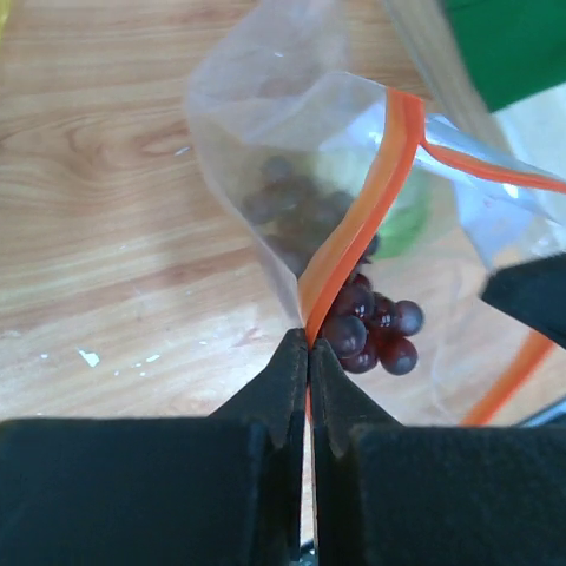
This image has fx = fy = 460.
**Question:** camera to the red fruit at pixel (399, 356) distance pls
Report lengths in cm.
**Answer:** about 22 cm

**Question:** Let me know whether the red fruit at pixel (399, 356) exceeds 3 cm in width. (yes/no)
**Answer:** no

